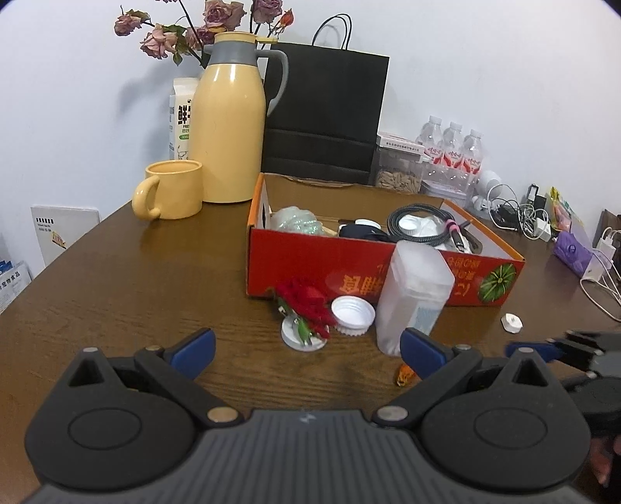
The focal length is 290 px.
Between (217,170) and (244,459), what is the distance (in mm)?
480

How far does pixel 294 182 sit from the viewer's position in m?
0.446

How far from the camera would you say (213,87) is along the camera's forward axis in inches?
15.78

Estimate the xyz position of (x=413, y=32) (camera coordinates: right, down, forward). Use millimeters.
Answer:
(265, -573, 530)

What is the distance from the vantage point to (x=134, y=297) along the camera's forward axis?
0.840 feet

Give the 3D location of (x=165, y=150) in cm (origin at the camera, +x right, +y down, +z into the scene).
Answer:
(-39.9, -30.2, 69.7)

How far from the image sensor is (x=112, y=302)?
242 mm

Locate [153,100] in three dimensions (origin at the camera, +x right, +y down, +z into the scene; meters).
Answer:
(-0.426, -0.435, 0.623)

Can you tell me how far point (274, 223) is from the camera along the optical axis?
0.330 metres

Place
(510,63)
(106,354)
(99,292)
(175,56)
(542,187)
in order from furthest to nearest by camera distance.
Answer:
(542,187), (510,63), (175,56), (99,292), (106,354)

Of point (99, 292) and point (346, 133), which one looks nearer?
point (99, 292)

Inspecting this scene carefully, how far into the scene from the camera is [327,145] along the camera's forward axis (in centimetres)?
58.7

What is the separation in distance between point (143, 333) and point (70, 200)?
0.928 metres

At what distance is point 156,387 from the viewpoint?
72 millimetres

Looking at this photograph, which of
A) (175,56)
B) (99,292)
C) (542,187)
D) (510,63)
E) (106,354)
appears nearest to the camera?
(106,354)

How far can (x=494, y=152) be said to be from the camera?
672 mm

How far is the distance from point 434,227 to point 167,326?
335 millimetres

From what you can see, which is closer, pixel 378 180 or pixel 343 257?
pixel 343 257

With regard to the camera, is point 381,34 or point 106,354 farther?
point 381,34

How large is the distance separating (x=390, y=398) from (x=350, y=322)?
77 millimetres

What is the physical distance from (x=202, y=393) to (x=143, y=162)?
0.847 m

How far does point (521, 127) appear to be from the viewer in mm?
624

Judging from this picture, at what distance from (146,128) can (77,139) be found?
0.975 ft
